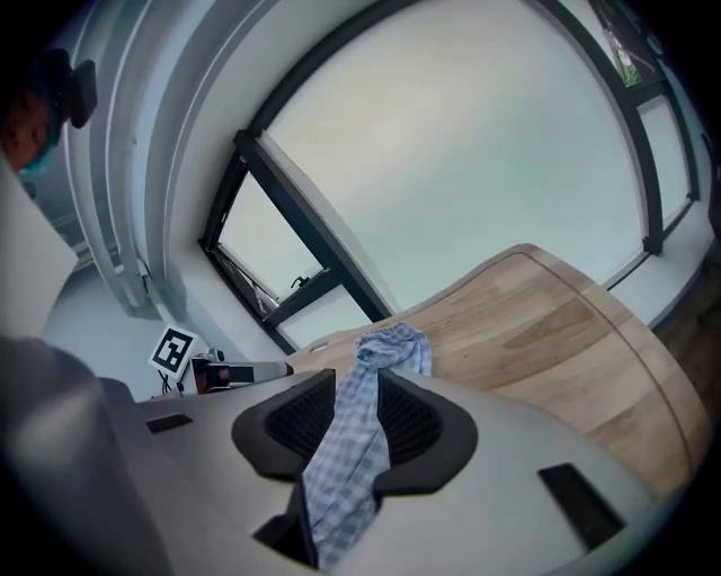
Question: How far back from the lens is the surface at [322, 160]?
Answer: Estimated at 66.3 cm.

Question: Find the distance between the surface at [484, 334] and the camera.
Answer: The camera is 21.0 cm from the surface at [484, 334].

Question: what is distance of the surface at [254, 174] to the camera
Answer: That's 68.1 cm.

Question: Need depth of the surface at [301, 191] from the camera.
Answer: Around 73.5 cm.

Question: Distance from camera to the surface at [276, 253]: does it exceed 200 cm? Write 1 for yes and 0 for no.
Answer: 0

